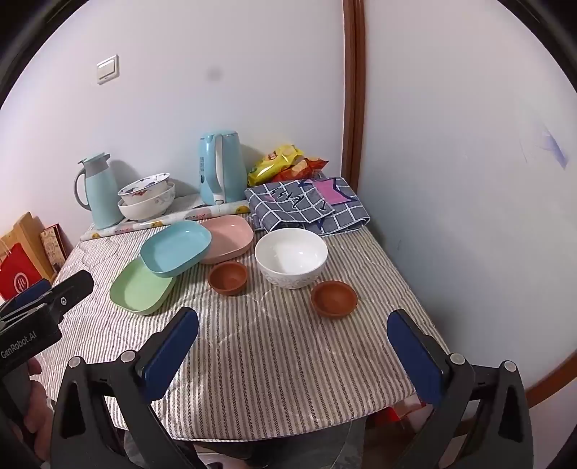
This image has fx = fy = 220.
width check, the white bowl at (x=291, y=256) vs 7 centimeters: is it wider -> yes
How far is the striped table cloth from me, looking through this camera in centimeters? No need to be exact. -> 27
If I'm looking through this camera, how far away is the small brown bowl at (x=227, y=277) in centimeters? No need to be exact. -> 39
